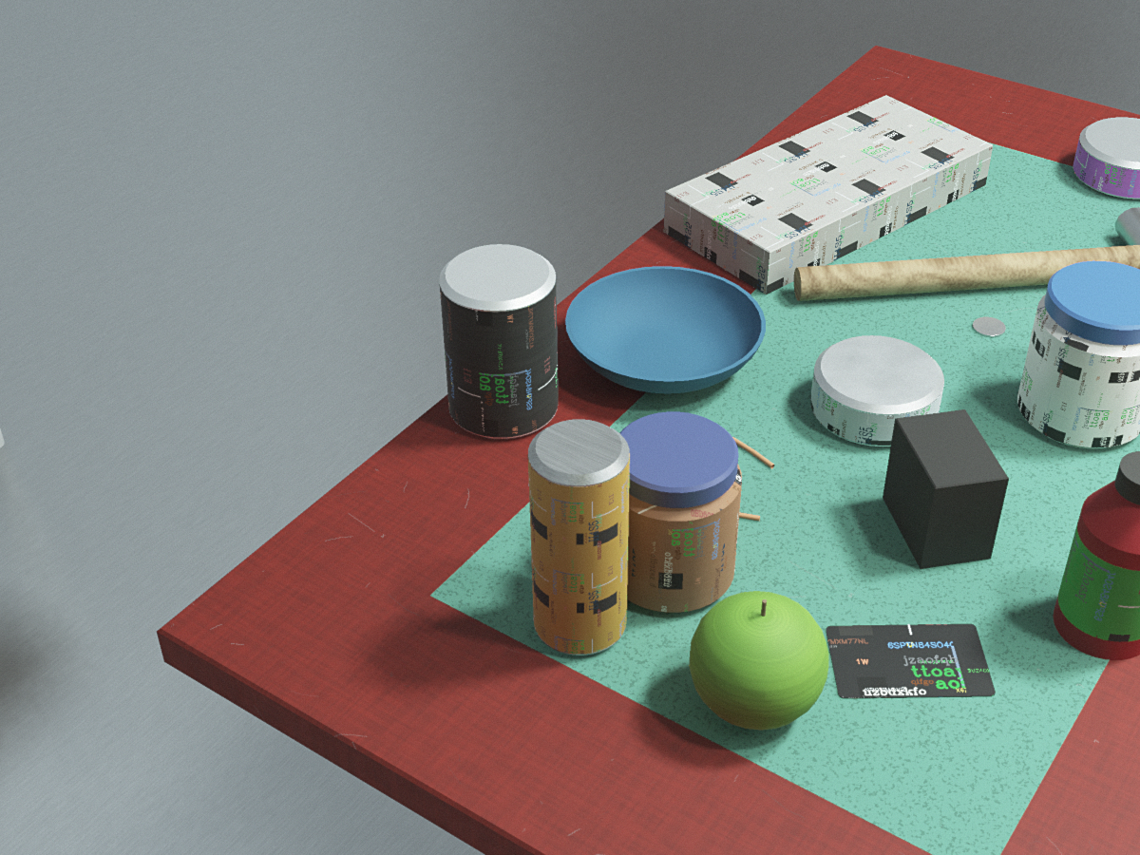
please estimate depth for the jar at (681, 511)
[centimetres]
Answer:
Approx. 83.0 centimetres
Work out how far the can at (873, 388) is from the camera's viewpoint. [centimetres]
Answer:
Approx. 98.9 centimetres
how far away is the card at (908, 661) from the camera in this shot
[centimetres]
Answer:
Approx. 85.0 centimetres
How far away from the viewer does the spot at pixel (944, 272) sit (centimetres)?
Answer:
Approx. 111.9 centimetres
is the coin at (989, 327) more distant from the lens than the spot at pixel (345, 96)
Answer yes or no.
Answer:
No
